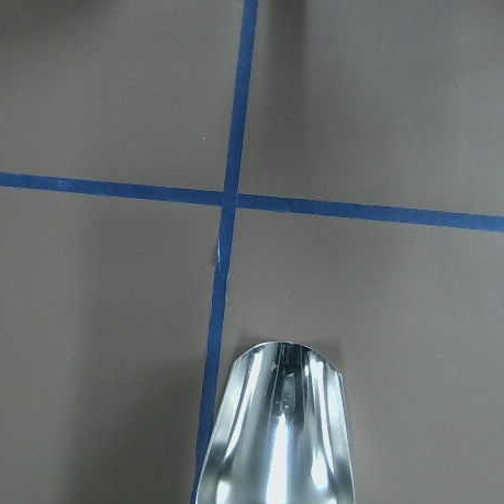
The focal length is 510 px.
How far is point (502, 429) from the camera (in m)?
0.336
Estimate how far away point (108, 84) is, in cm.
36.4
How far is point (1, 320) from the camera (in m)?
0.369
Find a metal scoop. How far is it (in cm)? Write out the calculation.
Position in the image: (276, 471)
Opposite edges: (212, 434), (347, 434)
Span in the image = 347 - 212 = 135 px
Real span ≈ 8.8 cm
Distance from the camera = focal length · real span / span in the image = 510 · 8.8 / 135 = 33.2 cm
